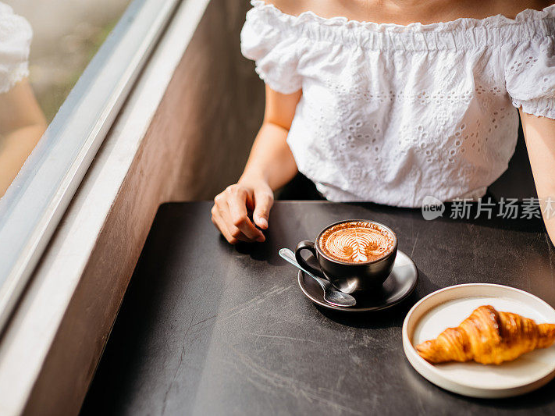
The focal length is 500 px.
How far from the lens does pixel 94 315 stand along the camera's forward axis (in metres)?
0.87

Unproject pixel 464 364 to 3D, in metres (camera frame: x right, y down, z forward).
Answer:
(0.27, 0.23, 0.74)

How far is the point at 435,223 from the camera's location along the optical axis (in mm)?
1079

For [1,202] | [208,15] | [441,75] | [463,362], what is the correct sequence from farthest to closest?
[208,15]
[441,75]
[1,202]
[463,362]

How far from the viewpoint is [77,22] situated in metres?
1.29

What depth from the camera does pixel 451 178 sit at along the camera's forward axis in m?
1.26

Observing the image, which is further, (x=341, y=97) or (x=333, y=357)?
(x=341, y=97)

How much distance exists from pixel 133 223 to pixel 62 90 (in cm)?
35

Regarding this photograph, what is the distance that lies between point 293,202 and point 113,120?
18.5 inches

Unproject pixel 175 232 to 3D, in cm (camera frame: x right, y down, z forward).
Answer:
(-23, 5, 114)

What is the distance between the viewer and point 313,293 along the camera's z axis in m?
0.90

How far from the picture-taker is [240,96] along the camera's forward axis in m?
2.33

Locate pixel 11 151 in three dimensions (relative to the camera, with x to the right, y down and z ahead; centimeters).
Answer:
(-50, -11, 94)

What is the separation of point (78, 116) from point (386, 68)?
72cm

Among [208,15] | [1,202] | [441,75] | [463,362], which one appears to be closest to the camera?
[463,362]

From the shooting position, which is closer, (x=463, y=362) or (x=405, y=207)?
(x=463, y=362)

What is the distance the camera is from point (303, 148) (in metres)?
1.36

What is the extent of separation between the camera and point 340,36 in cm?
122

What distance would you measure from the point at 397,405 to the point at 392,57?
81 cm

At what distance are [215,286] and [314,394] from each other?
315mm

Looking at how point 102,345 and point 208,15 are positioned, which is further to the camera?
point 208,15

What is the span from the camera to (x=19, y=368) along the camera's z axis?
27.3 inches

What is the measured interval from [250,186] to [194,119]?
1.86ft
